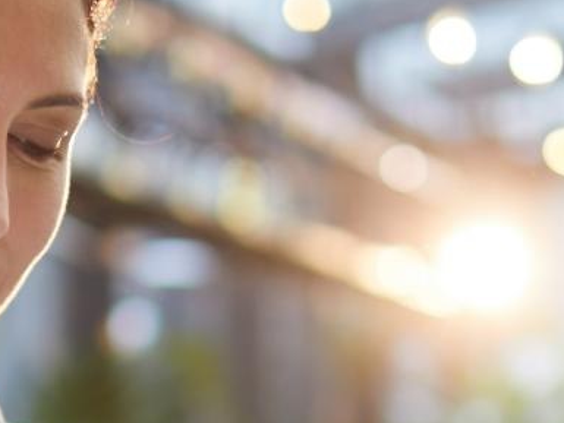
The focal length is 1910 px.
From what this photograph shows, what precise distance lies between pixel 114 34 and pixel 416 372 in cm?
506

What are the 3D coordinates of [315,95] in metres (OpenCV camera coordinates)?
(0.14, -0.50, 8.20)

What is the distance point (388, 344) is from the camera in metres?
10.5

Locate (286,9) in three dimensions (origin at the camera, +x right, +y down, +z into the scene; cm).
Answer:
(1, -69, 651)

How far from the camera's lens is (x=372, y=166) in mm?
8569

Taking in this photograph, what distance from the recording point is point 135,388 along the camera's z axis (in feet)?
24.5

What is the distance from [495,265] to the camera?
34.4 feet

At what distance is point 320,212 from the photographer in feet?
33.0

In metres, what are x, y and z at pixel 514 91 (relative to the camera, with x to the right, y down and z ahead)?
(1.29, -0.66, 10.57)

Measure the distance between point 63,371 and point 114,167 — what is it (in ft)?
4.30

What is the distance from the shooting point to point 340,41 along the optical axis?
9368 mm

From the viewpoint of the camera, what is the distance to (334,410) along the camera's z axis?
10.3 metres

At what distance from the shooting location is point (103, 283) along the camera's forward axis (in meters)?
8.28

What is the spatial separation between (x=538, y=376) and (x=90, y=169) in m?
4.76

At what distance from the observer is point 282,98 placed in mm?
7608
